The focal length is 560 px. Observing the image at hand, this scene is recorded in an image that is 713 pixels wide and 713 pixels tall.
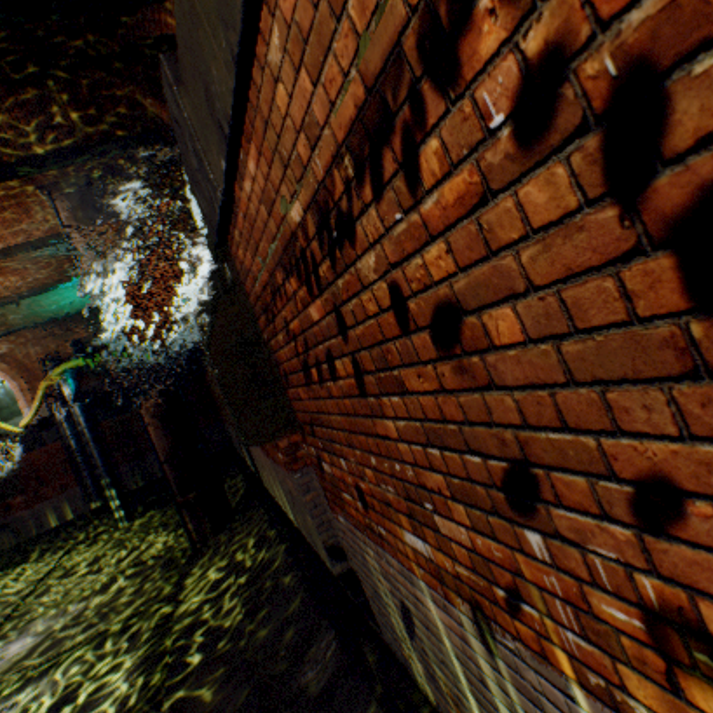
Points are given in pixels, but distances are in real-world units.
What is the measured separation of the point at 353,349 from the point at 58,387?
30.4m

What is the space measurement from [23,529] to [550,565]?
1227 inches

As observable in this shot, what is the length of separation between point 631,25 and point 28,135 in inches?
535

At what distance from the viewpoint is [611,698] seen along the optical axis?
148 centimetres

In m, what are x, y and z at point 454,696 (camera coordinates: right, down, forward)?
(0.57, 1.88, 3.32)

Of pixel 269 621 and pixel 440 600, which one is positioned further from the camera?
pixel 269 621

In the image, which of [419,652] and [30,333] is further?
[30,333]

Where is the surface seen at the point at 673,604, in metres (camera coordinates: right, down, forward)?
(0.60, 0.46, 1.06)

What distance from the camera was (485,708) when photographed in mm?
2755

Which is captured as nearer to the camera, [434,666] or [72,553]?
[434,666]

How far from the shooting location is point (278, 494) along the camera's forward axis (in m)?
11.0

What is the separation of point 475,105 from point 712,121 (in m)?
0.47

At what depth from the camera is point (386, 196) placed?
1.48 metres

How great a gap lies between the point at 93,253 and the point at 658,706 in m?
15.7

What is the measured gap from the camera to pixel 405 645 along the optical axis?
4202 millimetres

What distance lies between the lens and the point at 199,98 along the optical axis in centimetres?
291

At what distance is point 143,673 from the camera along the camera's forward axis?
9391mm

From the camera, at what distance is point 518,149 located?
0.91 m

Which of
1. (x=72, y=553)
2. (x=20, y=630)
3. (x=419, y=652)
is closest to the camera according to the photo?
(x=419, y=652)

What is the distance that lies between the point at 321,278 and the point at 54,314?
2691cm

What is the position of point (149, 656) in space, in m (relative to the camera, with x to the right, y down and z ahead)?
(-3.25, 4.73, 9.95)

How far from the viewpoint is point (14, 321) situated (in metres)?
25.1

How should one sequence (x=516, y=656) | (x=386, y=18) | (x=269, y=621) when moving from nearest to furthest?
1. (x=386, y=18)
2. (x=516, y=656)
3. (x=269, y=621)
